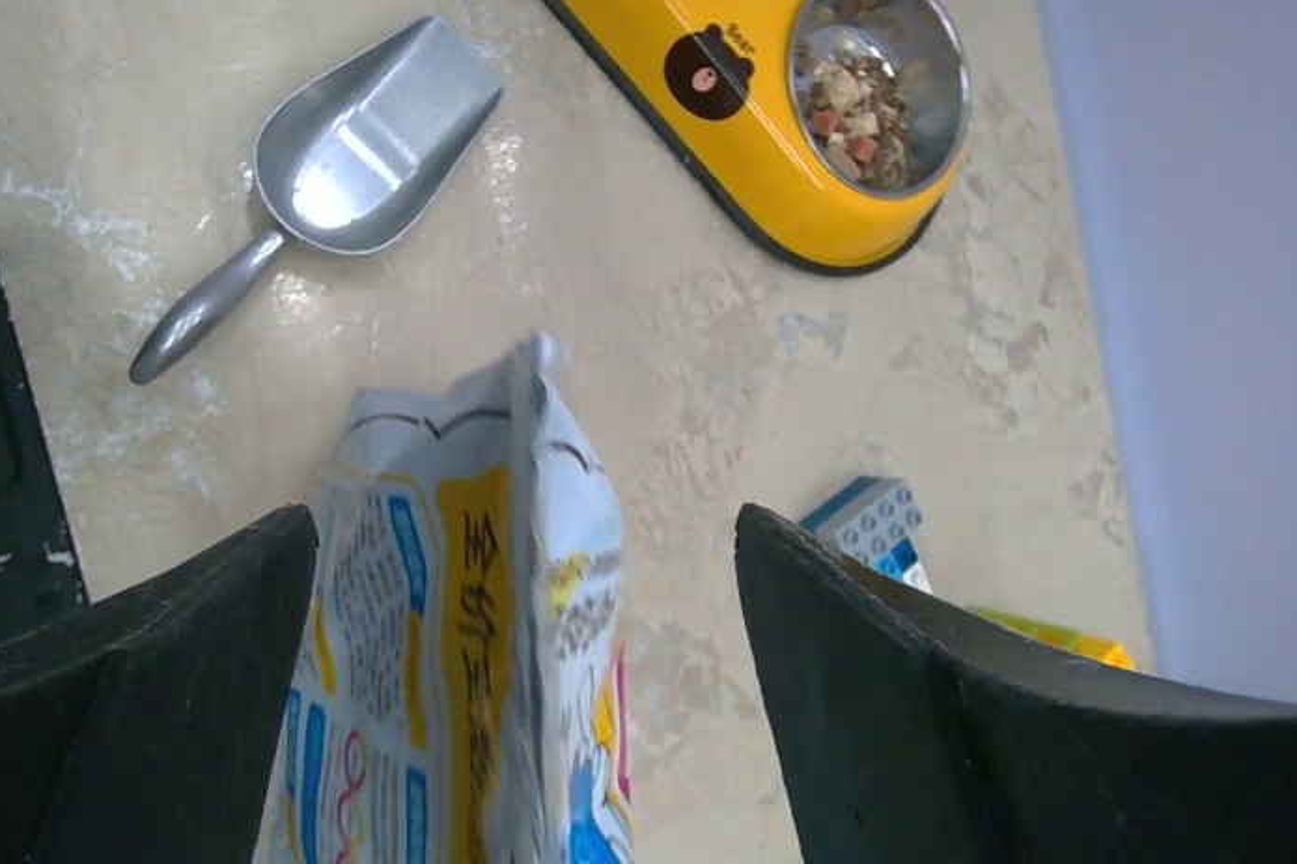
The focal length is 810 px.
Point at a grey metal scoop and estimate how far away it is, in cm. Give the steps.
Position in the image: (364, 140)
Opposite edges: (132, 380), (468, 43)
Span in pixels = sqrt((468 - 132)^2 + (380 - 43)^2) = 476 px
True span ≈ 23.2 cm
Depth = focal length * true span / span in pixels = 810 * 23.2 / 476 = 39.5 cm
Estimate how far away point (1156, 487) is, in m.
0.63
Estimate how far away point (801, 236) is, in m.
0.50
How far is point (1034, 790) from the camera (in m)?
0.06
